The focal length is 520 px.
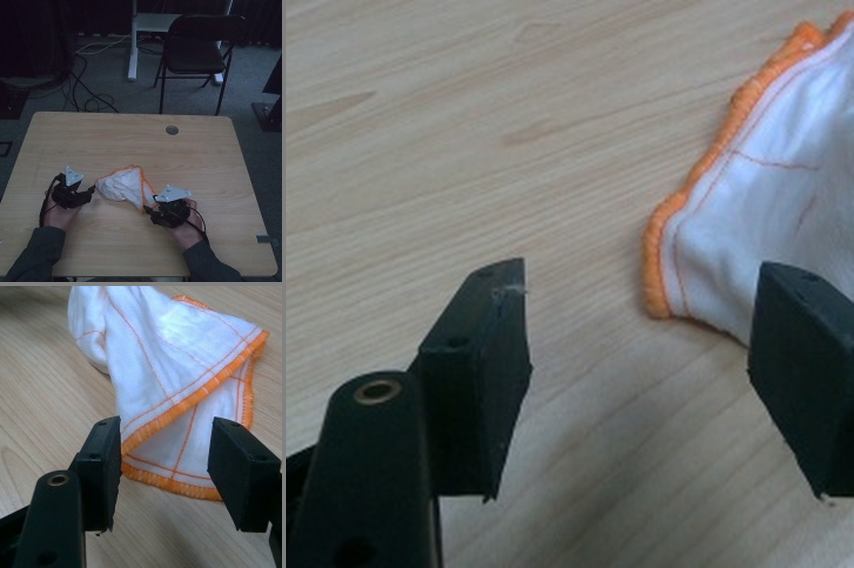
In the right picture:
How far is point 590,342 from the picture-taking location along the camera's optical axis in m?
0.145

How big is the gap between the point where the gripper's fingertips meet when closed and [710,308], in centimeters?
3.4

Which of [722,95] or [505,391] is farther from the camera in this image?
[722,95]

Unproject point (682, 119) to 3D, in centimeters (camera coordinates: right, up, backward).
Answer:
(4.2, 6.1, -19.0)

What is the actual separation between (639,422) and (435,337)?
72mm

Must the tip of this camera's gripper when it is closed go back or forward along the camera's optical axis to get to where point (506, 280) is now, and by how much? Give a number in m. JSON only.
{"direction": "back", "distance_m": 0.017}

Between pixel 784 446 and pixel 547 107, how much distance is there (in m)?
0.145

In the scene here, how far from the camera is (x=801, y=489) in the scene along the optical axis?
4.72 inches

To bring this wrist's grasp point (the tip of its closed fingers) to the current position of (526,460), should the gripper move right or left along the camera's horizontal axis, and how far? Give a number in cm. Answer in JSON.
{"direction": "left", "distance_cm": 2.6}

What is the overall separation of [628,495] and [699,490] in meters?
0.017

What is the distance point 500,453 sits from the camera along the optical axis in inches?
3.30

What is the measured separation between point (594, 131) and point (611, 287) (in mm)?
68

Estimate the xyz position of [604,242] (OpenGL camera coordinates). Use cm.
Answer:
(1.1, 1.3, -16.2)

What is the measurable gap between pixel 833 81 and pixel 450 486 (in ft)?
0.558

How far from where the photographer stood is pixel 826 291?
8.5 cm

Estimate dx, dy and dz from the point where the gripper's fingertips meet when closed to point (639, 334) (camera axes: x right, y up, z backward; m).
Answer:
(0.005, -0.007, -0.032)

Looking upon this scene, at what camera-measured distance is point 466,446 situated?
0.077m

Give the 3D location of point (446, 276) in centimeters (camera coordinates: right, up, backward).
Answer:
(-3.8, 0.3, -16.0)

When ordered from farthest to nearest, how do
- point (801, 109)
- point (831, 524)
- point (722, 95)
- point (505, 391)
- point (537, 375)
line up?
point (722, 95) > point (801, 109) > point (537, 375) > point (831, 524) > point (505, 391)

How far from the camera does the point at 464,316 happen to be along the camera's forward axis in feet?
0.271

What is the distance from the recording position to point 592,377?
0.139 metres

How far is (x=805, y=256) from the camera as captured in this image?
12.0 cm

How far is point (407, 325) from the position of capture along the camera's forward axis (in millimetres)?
152

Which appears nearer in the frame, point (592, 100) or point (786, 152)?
point (786, 152)

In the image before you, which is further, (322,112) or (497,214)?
(322,112)

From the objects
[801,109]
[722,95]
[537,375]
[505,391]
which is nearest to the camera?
[505,391]

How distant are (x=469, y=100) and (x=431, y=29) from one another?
5.5 cm
